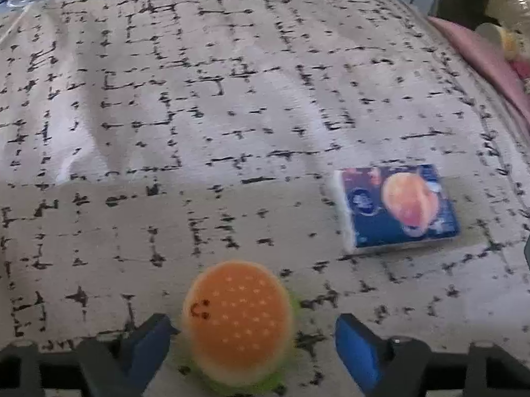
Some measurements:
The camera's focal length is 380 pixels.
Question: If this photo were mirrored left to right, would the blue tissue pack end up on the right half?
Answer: No.

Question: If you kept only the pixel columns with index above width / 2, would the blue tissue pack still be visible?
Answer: Yes.

